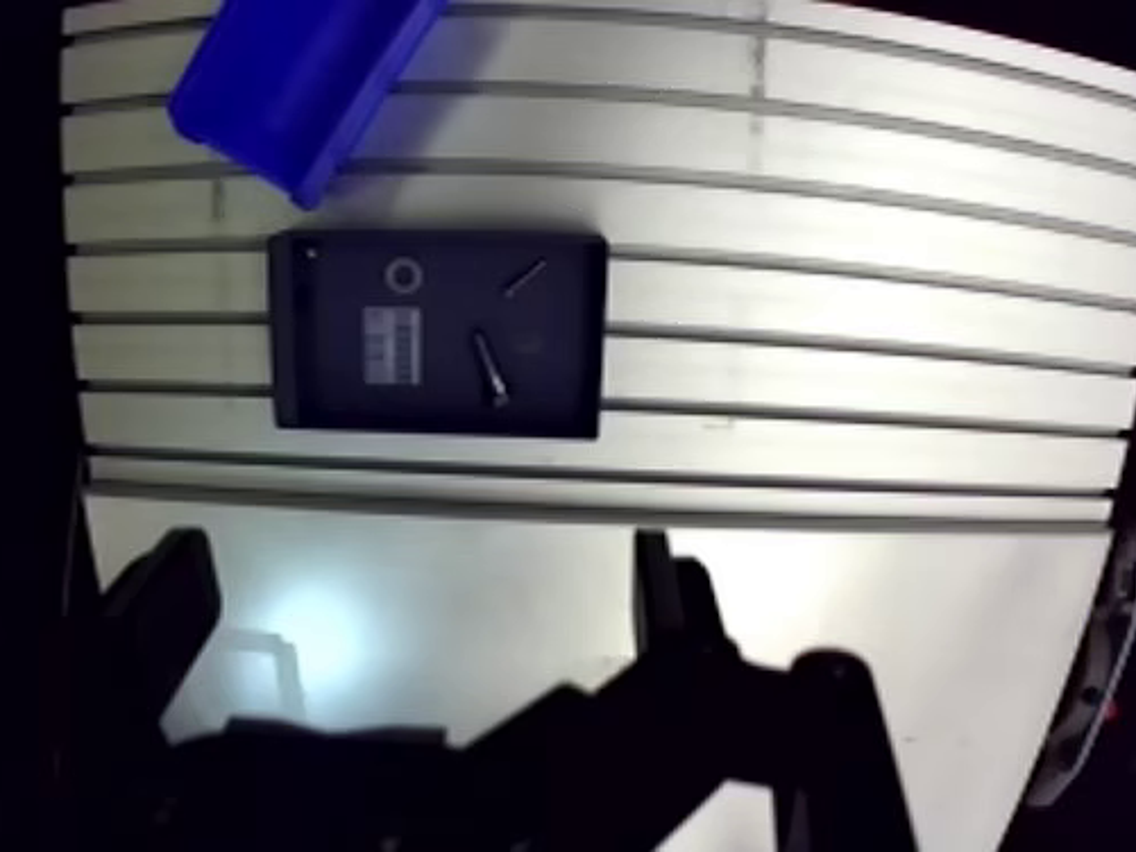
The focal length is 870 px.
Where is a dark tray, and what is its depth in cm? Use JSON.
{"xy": [395, 300], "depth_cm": 53.7}
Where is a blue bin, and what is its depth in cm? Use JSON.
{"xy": [300, 60], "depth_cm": 48.8}
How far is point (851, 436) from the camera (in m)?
0.578
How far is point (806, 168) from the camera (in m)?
0.516
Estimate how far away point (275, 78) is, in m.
0.489
